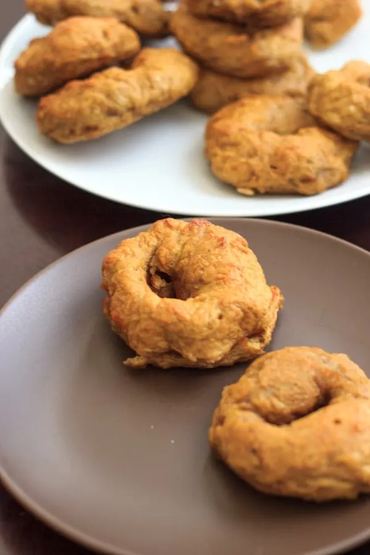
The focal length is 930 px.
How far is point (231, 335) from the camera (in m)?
0.44
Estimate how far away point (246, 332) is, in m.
0.45
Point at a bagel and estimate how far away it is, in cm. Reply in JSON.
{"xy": [189, 296], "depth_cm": 46.0}
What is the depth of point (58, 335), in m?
0.46
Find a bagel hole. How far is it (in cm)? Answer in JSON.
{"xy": [296, 414], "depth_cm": 40.7}
